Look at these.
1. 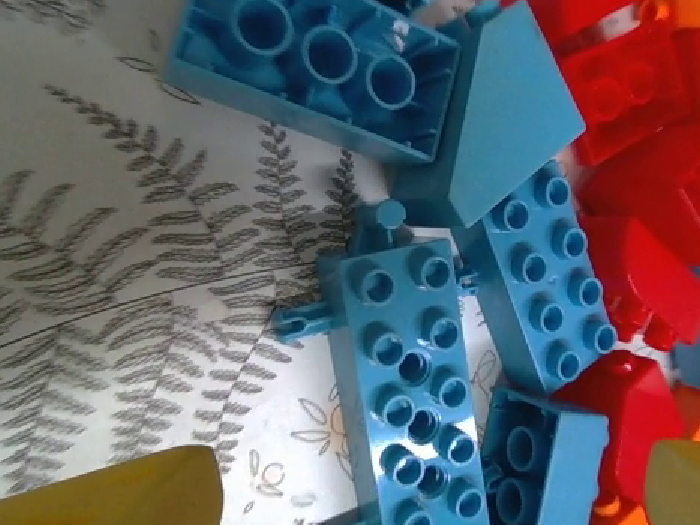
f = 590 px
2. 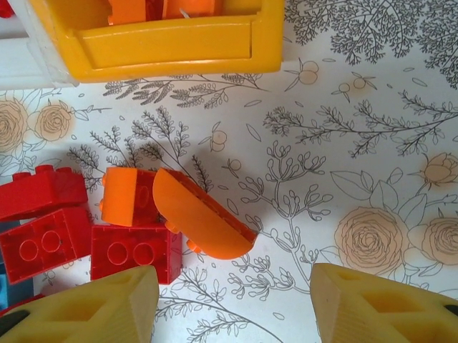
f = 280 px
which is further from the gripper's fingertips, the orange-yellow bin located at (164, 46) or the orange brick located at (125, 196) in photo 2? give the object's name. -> The orange-yellow bin
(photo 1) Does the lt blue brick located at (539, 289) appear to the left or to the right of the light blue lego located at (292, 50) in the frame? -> Right
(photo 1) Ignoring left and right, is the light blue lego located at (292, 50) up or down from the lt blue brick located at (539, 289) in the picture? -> Up
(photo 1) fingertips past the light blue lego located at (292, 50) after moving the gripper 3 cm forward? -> No
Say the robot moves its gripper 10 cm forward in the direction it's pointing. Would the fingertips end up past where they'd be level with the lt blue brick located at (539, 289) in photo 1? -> Yes
